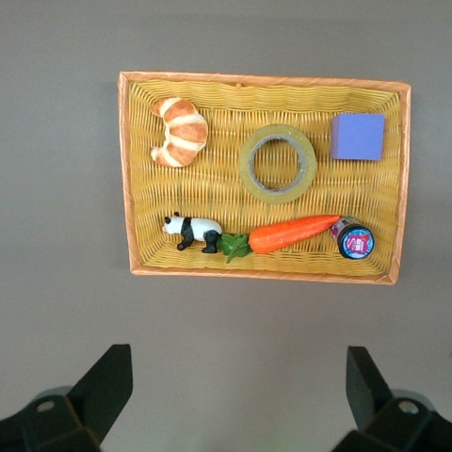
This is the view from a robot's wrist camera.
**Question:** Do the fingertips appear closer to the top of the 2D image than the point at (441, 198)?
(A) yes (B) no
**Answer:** (B)

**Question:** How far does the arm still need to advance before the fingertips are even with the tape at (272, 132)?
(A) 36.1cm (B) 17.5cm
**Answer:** (A)

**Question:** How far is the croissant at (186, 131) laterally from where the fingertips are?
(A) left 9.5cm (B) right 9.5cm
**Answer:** (A)

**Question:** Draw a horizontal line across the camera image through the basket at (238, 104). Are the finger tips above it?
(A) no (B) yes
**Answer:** (A)

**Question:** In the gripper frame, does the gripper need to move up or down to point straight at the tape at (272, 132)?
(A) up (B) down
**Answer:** (A)

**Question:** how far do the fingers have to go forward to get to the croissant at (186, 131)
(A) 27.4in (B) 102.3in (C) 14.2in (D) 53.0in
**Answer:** (C)

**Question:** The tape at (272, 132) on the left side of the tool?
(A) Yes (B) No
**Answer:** (B)

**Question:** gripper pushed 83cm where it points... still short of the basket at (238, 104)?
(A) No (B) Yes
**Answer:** (A)

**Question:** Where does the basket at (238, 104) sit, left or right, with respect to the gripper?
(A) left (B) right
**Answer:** (A)

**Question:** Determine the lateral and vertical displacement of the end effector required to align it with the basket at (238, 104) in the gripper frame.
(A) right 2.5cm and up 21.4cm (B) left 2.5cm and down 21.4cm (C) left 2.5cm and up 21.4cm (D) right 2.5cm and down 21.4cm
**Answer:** (C)

